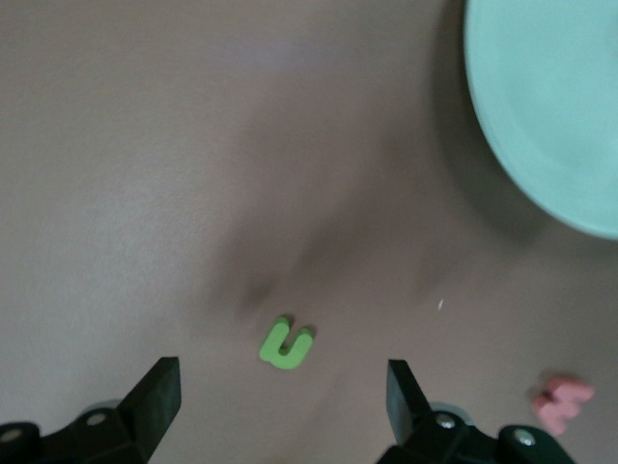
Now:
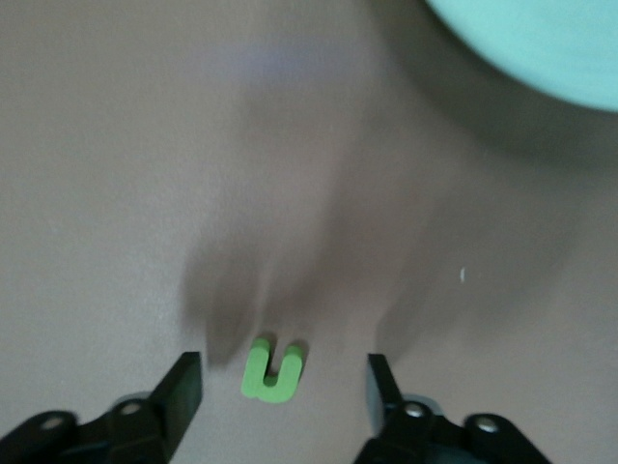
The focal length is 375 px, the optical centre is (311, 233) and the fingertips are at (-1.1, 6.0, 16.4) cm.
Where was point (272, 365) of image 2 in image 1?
[286, 339]
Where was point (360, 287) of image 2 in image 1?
[365, 295]
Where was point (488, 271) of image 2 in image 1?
[458, 306]
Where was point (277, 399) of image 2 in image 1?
[286, 366]
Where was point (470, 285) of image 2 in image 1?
[446, 314]
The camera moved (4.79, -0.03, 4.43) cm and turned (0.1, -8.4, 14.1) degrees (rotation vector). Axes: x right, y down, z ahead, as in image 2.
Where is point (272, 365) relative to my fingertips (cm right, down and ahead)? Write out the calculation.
In image 1: (286, 339)
Lens distortion: small
Corrected for the turn = (286, 339) rotated by (-0.1, 8.4, -14.1) degrees = (367, 336)
Parallax in x = 367 − 272 = 95 px
Pixels from centre = 367 − 311 = 56 px
Depth = (focal length × move right − pixels from centre × move ahead) ÷ parallax = (375 × 4.79 − 56 × 4.43) ÷ 95 = (1796.25 − 248.08) ÷ 95 = 1548.17 ÷ 95 = 16.3 cm
Right of the camera = (x − centre x) × depth ÷ focal length = (272 − 311) × 16.3 ÷ 375 = -1.7 cm
Down from the camera = (y − centre y) × depth ÷ focal length = (365 − 233) × 16.3 ÷ 375 = 5.7 cm
From the fingertips = (right, down, depth) − fingertips = (-1.7, 5.7, 16.3) − (-1.1, 6.0, 16.4) = (-0.6, -0.3, -0.1) cm
Between the fingers? yes
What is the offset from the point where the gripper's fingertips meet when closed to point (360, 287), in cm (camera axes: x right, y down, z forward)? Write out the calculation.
In image 1: (365, 295)
Lens distortion: small
Corrected for the turn = (365, 295) rotated by (-0.1, 8.4, -14.1) degrees = (437, 275)
Parallax in x = 437 − 360 = 77 px
Pixels from centre = 437 − 311 = 126 px
Depth = (focal length × move right − pixels from centre × move ahead) ÷ parallax = (375 × 4.79 − 126 × 4.43) ÷ 77 = (1796.25 − 558.18) ÷ 77 = 1238.07 ÷ 77 = 16.1 cm
Right of the camera = (x − centre x) × depth ÷ focal length = (360 − 311) × 16.1 ÷ 375 = 2.1 cm
Down from the camera = (y − centre y) × depth ÷ focal length = (287 − 233) × 16.1 ÷ 375 = 2.3 cm
From the fingertips = (right, down, depth) − fingertips = (2.1, 2.3, 16.1) − (-1.1, 6.0, 16.4) = (3.2, -3.7, -0.3) cm
Between the fingers? no
